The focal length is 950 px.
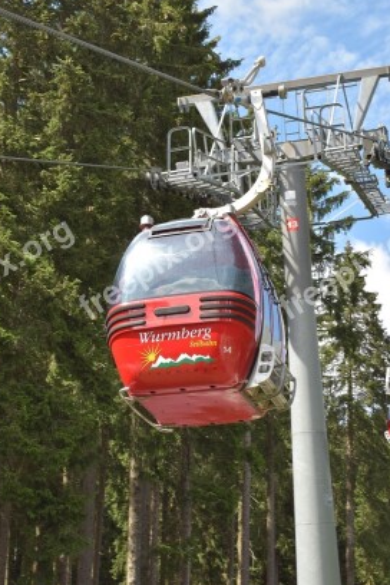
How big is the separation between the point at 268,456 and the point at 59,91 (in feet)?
61.8

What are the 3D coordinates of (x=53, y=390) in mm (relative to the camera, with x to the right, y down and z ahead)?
(-2655, 1847, 17878)

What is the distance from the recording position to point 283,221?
53.5ft

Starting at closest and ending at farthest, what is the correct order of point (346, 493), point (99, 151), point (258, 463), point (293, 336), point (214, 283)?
point (214, 283) < point (293, 336) < point (99, 151) < point (258, 463) < point (346, 493)

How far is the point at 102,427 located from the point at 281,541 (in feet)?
80.9

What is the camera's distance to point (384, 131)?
16.3 m

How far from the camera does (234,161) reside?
15562 millimetres

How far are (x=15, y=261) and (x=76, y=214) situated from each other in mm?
1958

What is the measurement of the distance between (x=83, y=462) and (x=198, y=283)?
428 inches

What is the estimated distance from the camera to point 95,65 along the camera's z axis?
22.7 m

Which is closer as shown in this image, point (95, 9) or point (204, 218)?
point (204, 218)

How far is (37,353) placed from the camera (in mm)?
18649

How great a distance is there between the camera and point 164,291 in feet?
29.4

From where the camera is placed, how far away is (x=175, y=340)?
8.81 metres

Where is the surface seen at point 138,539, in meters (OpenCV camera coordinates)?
(-1.28, 5.59, 21.39)

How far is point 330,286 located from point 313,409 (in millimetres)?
20729

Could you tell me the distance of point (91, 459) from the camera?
19.5 meters

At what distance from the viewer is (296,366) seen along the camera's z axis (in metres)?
15.5

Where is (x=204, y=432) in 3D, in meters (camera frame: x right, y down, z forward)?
(0.25, 3.74, 25.41)

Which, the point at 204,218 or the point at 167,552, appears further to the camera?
the point at 167,552

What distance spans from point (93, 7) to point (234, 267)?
1619cm

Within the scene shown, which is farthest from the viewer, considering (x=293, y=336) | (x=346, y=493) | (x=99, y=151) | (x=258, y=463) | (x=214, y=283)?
(x=346, y=493)
